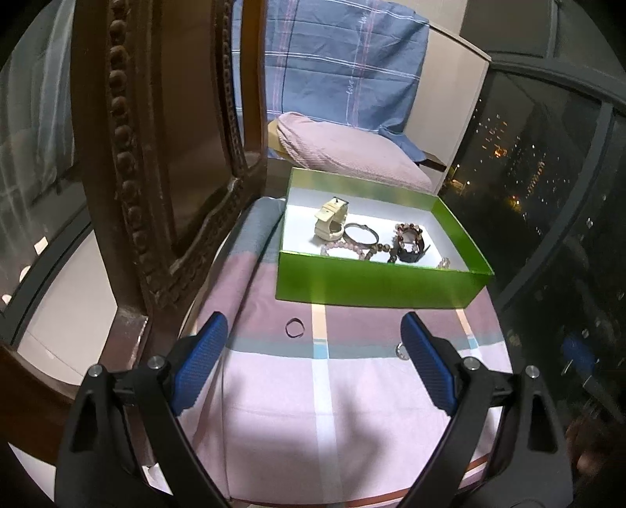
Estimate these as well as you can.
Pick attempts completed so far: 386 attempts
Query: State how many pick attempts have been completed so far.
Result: So far, 386 pick attempts have been completed.
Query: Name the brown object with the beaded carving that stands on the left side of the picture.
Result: A carved wooden chair back
Query: If I drew a straight line from the point at [313, 410] to the pink pillow at [352, 152], how long would it be? Round it. Answer in a sentence.
Result: It's about 18 inches.
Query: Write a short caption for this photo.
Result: Gripper reaching toward bracelets and rings by night windows
Query: camera distance: point [318, 112] less than the pink pillow at [352, 152]? Return a boolean.
Result: false
Query: Which object, the point at [313, 410] or the green box at [376, 279], has more distance to the camera? Tell me briefly.
Result: Farther: the green box
Query: How far is the point at [411, 255] from me, looking through this camera? Round it. Answer in a sentence.
Result: The camera is 14 inches from the point at [411, 255].
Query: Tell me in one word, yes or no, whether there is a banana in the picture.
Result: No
